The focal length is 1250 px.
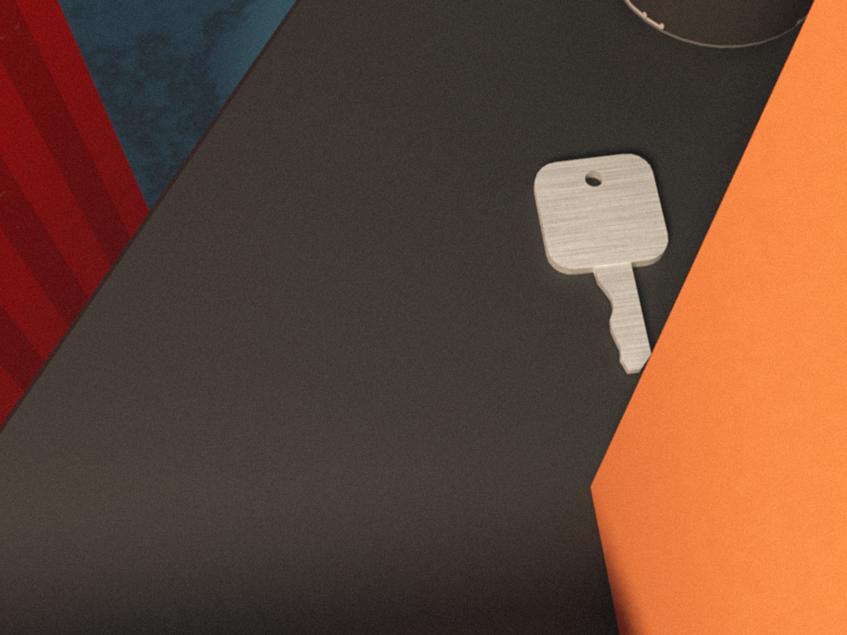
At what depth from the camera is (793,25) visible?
286mm

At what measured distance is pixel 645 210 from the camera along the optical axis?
27.1 centimetres

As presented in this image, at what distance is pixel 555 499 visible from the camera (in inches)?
9.81

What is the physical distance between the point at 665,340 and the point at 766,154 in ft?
0.177

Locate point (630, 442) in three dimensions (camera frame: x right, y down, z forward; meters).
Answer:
(0.034, 0.021, 0.206)

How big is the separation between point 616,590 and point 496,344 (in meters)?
0.057

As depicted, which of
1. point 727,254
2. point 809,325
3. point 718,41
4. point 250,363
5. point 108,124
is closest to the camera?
point 809,325

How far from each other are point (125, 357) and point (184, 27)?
1.069 metres

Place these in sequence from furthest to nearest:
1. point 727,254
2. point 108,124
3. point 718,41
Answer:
1. point 108,124
2. point 718,41
3. point 727,254

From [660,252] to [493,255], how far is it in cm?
3.6

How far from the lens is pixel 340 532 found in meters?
0.247

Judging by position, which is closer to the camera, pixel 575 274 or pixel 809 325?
pixel 809 325

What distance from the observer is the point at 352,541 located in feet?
0.807

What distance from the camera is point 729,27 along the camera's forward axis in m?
0.279

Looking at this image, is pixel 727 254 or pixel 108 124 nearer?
pixel 727 254

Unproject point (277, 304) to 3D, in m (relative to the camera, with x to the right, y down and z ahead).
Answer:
(-0.031, -0.003, 0.266)

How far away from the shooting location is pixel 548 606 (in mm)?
241

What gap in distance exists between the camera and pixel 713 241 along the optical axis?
0.474ft

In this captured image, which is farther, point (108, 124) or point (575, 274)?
point (108, 124)

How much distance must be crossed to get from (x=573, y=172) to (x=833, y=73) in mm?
171

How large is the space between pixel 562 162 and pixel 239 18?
41.64 inches

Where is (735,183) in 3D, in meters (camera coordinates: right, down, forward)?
(0.034, -0.014, 0.134)

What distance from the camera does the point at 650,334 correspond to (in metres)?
0.263
